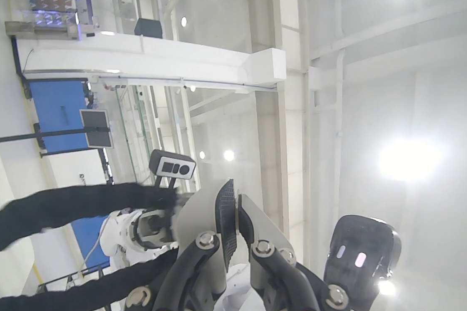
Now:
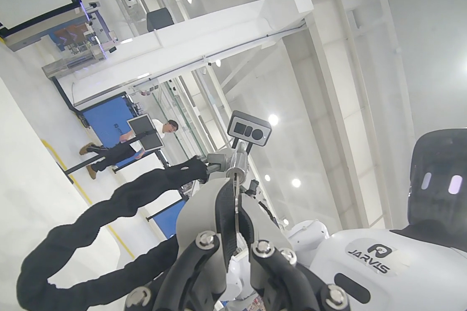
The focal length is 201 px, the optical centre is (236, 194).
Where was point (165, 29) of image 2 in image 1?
[152, 39]
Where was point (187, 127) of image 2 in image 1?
[142, 134]
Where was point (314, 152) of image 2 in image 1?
[258, 195]
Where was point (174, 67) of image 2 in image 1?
[148, 76]
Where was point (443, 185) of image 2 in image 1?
[352, 258]
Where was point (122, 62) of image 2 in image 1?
[96, 50]
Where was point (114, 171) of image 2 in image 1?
[41, 155]
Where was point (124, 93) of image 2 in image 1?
[85, 79]
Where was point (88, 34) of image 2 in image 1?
[70, 8]
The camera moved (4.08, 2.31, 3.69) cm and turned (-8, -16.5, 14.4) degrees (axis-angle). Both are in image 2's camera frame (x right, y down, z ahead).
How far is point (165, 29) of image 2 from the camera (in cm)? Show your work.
Same point in image 1: (152, 39)
Lens distortion: too large to triangulate
Estimated depth ≈ 359.3 cm
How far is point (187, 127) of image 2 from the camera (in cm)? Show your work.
Same point in image 1: (142, 134)
Lens distortion: small
With the camera's turn undone = (142, 134) rotated by (8, 16.5, -14.4) degrees = (189, 127)
Shift in x = 189 − 187 = 2 px, too small to triangulate
Estimated depth ≈ 558.2 cm
